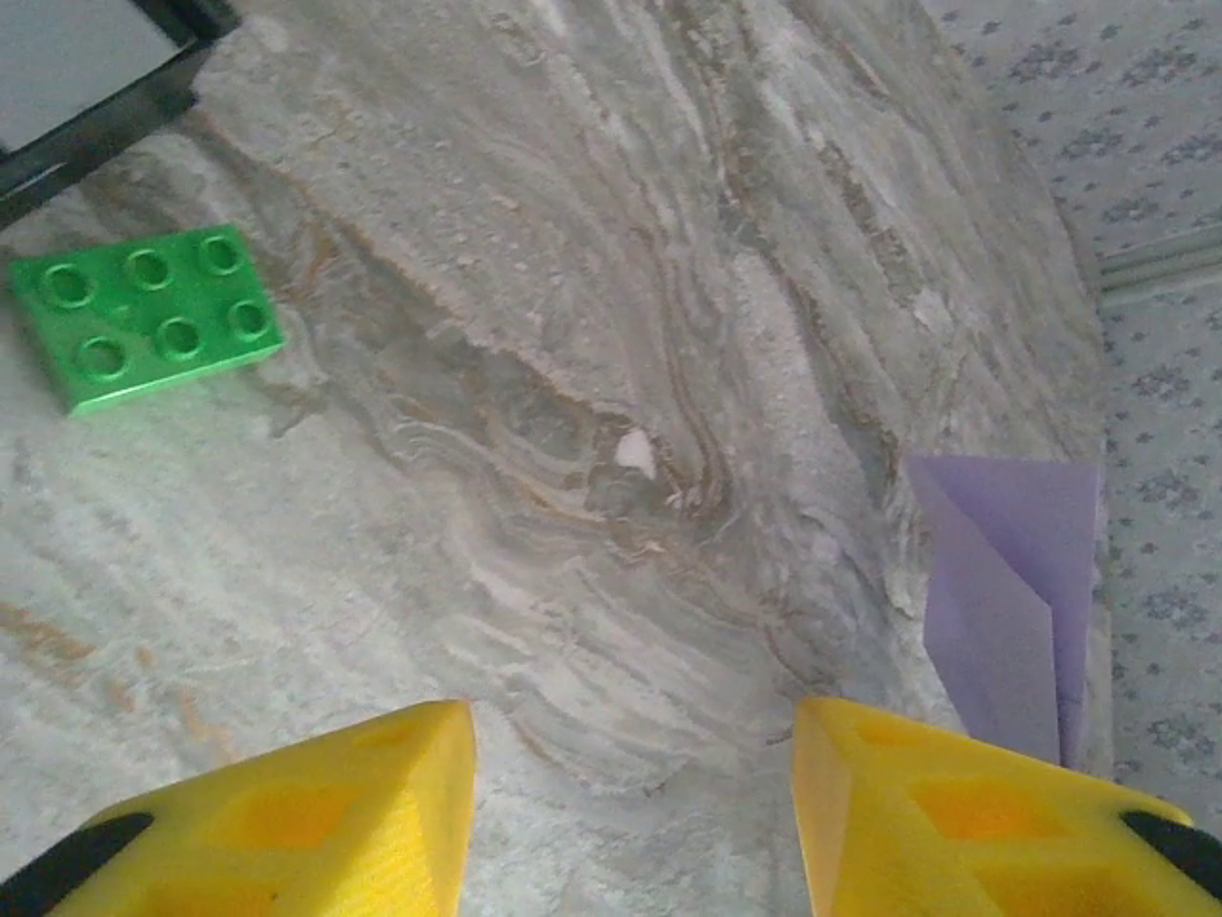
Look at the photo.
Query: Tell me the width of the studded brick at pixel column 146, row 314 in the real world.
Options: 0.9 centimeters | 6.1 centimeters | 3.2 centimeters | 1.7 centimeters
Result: 3.2 centimeters
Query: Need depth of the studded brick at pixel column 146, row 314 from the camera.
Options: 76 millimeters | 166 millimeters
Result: 166 millimeters
